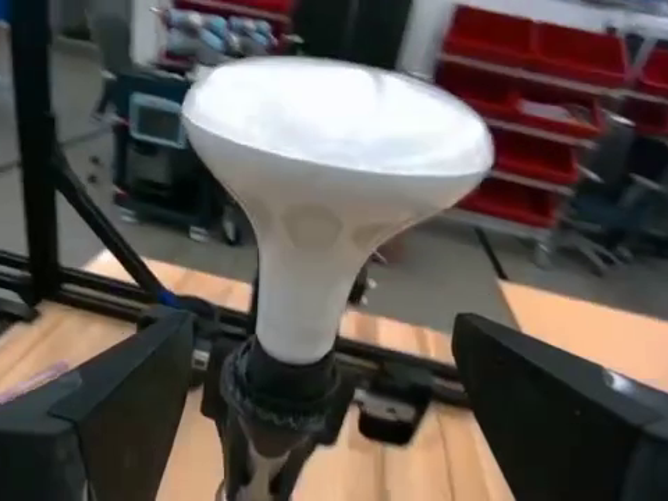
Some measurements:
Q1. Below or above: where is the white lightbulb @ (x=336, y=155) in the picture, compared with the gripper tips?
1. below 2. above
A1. 2

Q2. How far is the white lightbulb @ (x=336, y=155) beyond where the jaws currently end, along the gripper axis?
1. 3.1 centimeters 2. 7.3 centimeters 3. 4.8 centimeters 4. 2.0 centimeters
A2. 4

